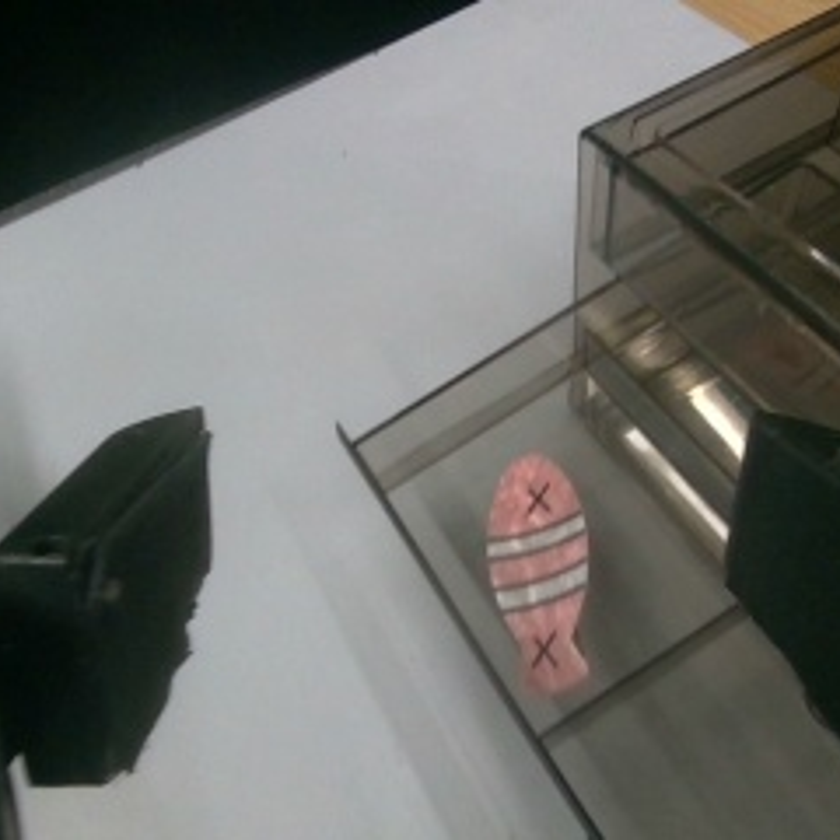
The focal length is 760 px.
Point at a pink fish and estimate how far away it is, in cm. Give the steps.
Position in the image: (537, 523)
Edge pixels: (537, 456), (537, 691)
Apparent size = 691 - 456 = 235 px
Actual size ≈ 5.6 cm
Depth = focal length · actual size / apparent size = 760 · 5.6 / 235 = 18.1 cm
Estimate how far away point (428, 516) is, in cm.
23.1
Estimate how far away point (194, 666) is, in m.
0.217
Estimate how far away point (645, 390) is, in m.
0.185
